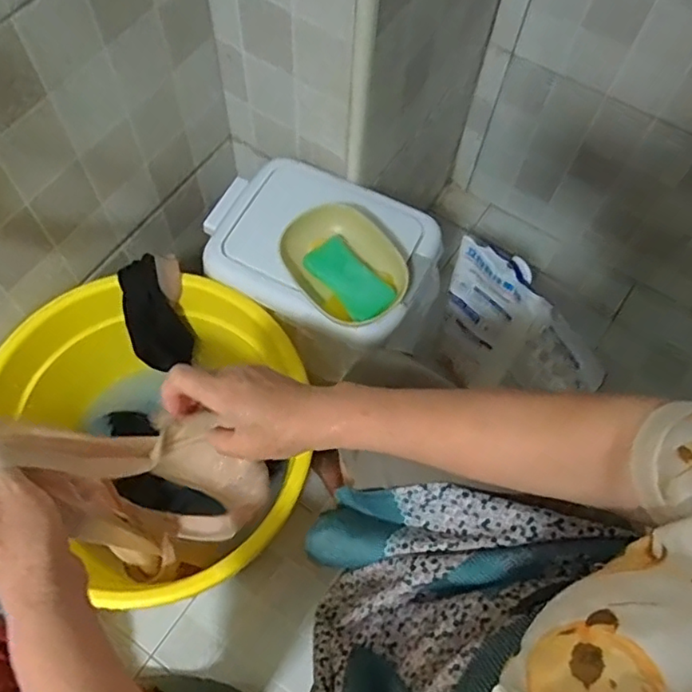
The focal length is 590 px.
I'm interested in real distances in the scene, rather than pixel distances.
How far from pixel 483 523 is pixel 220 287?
401 millimetres

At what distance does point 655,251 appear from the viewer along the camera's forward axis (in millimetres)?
910

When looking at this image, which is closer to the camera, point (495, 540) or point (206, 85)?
point (495, 540)

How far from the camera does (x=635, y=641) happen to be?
27.6 centimetres

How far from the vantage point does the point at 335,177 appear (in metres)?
0.771

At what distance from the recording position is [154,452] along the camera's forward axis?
0.469 m

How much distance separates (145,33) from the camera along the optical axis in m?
0.633

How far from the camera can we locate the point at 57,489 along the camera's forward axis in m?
0.402

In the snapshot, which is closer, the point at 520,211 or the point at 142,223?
the point at 142,223

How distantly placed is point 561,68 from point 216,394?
2.723 feet

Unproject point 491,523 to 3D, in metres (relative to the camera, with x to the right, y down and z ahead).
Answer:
(0.115, 0.142, 0.468)

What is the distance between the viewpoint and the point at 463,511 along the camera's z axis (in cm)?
48.1

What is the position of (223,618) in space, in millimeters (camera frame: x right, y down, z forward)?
(-181, 401, 827)

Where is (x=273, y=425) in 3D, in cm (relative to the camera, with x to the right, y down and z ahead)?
(-5.5, 6.0, 44.0)

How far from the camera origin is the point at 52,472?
400mm

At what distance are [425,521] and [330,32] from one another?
48.6cm

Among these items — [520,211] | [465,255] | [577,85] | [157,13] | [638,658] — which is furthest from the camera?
[520,211]

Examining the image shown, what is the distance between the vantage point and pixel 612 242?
932 mm

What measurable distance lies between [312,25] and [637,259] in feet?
1.927

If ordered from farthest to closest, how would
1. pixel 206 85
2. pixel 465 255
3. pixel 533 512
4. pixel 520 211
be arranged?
pixel 520 211, pixel 465 255, pixel 206 85, pixel 533 512

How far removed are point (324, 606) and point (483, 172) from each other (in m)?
0.868

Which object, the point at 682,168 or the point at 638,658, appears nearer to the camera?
the point at 638,658

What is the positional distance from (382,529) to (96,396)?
0.443 metres
